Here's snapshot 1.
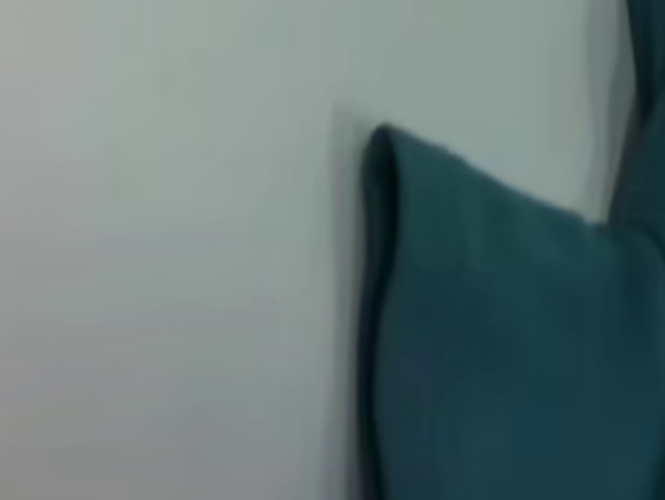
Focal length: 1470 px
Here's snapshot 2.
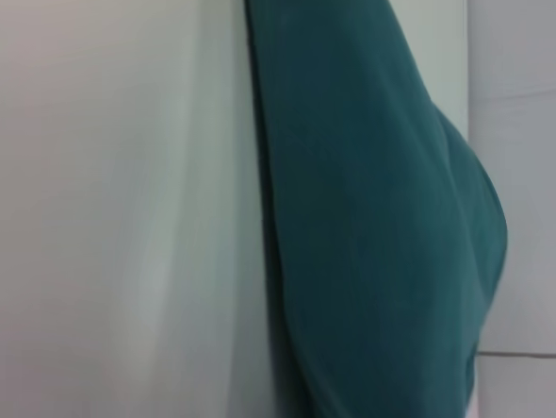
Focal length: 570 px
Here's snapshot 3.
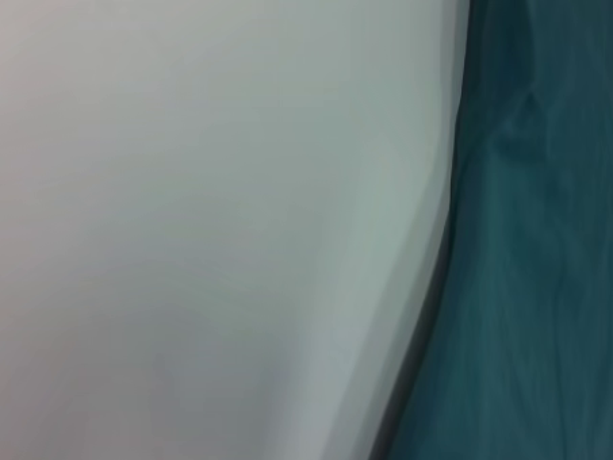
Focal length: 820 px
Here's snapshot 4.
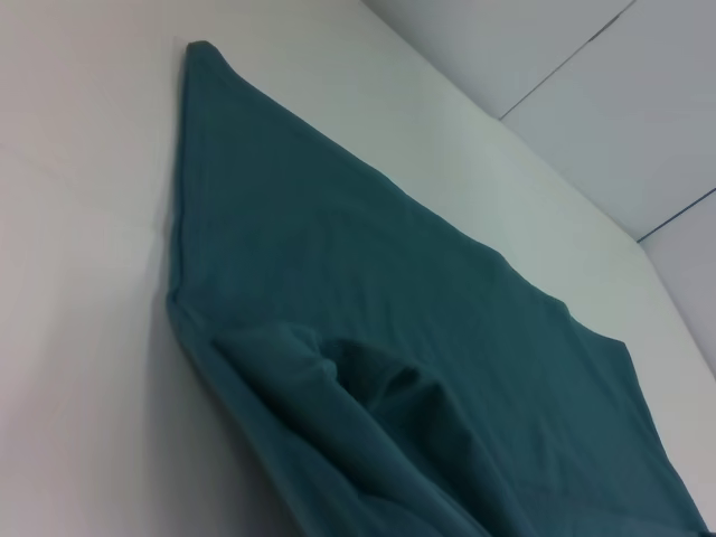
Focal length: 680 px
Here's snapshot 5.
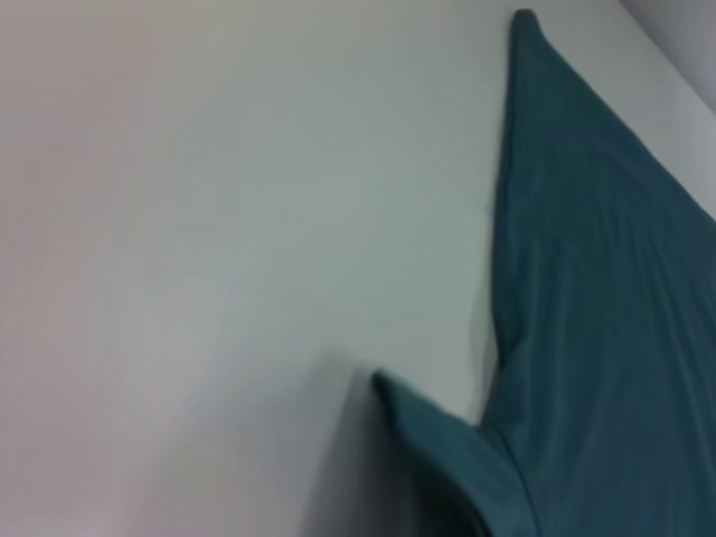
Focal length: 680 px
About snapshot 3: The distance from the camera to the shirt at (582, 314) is 37 centimeters.
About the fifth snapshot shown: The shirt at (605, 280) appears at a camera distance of 48 centimeters.
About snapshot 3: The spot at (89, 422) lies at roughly 16 centimeters from the camera.
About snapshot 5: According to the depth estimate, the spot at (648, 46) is 84 centimeters from the camera.
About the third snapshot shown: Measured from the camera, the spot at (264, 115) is 22 centimeters away.
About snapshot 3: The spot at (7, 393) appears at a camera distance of 14 centimeters.
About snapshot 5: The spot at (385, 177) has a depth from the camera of 36 centimeters.
